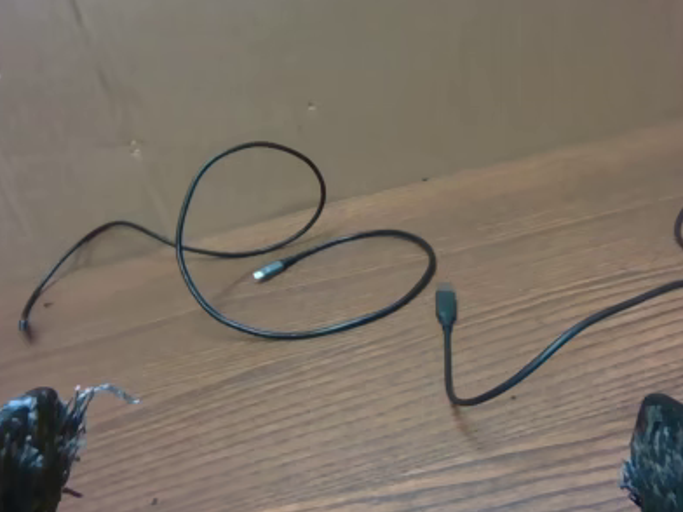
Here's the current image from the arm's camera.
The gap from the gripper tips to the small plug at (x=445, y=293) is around 33.9 cm.
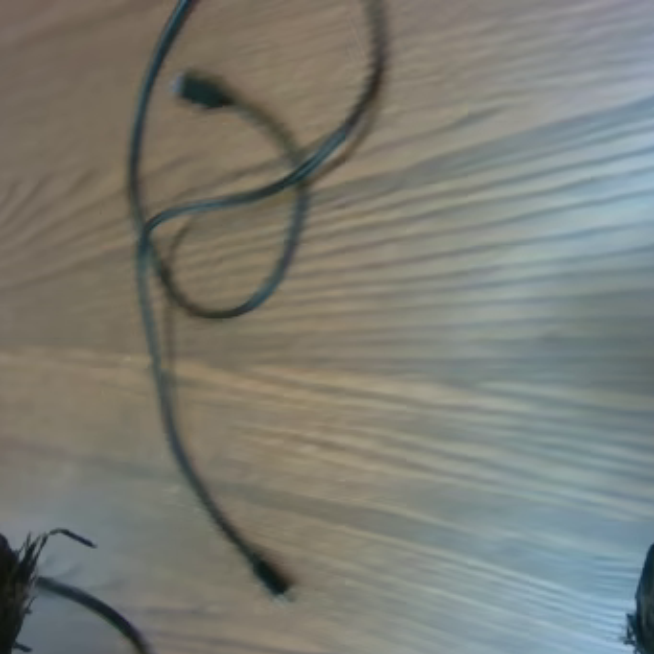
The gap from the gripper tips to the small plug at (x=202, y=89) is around 30.9 cm.
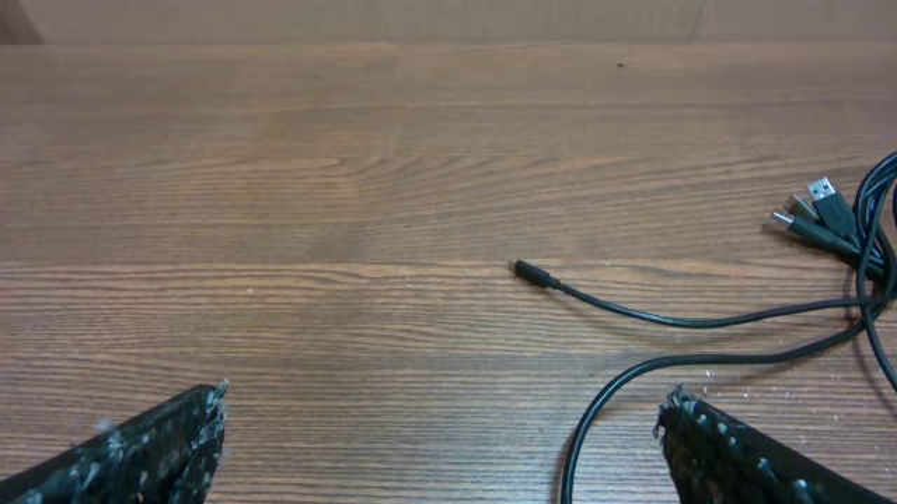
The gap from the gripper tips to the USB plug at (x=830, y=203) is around 33.7 cm.
